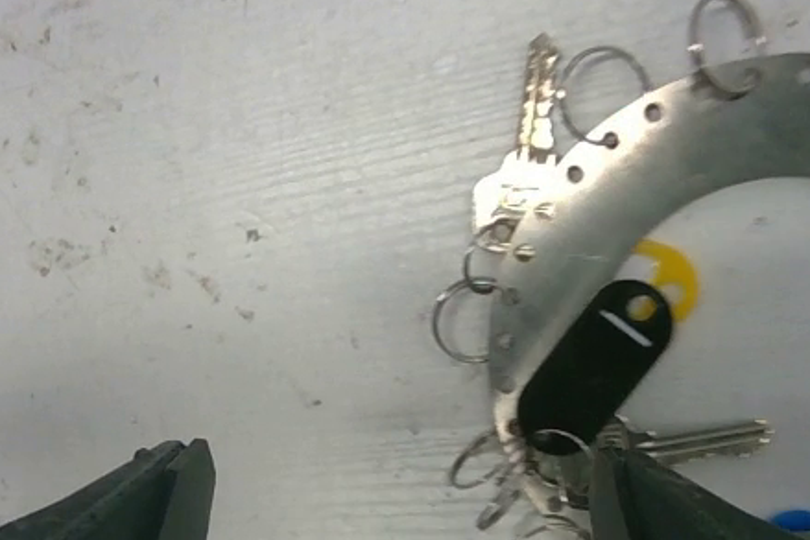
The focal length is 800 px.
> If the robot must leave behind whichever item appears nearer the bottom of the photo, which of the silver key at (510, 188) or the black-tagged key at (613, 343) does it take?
the silver key
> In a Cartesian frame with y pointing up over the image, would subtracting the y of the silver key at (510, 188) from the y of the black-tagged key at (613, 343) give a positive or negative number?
negative
